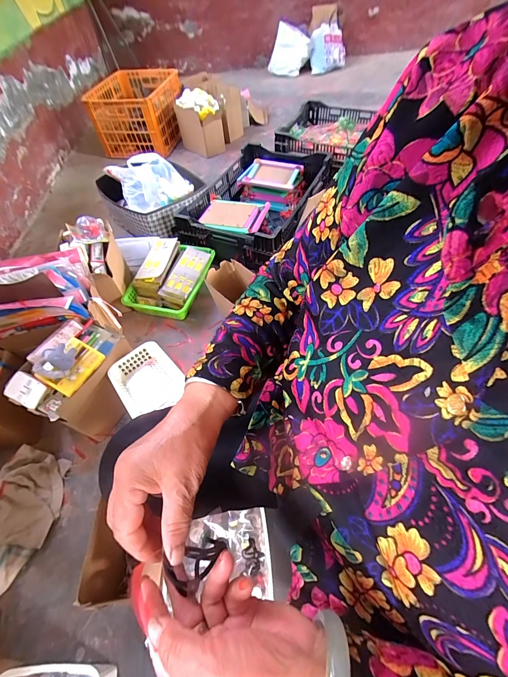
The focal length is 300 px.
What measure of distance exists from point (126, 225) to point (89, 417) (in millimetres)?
964

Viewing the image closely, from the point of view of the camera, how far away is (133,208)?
133.8 cm

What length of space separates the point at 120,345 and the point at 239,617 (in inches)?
25.00

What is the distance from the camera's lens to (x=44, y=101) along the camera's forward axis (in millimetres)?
1957

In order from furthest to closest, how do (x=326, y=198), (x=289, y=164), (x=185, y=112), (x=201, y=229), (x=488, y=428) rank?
1. (x=185, y=112)
2. (x=289, y=164)
3. (x=201, y=229)
4. (x=326, y=198)
5. (x=488, y=428)

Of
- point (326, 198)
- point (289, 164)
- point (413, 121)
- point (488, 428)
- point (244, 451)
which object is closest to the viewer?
point (488, 428)

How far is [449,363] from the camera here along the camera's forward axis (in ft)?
0.53

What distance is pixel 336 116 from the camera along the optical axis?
149.0 cm

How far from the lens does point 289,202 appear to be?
1.34 metres

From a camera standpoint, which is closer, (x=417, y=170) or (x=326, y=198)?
(x=417, y=170)

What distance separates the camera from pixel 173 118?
1970 mm

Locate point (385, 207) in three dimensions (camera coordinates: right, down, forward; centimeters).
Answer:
(7.9, -7.9, 18.3)

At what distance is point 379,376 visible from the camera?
0.20m

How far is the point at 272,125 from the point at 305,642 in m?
2.44

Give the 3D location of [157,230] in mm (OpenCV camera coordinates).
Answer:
(-387, -432, 1210)

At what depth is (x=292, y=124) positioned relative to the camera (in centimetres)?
140.7

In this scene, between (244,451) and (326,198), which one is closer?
(326,198)

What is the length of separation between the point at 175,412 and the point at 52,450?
791 mm

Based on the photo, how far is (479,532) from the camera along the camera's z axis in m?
0.15

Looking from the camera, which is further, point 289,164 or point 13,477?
point 289,164

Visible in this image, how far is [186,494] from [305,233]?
0.25 metres

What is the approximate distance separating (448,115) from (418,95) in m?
0.02

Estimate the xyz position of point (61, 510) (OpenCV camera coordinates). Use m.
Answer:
(-0.466, 0.418, 0.731)
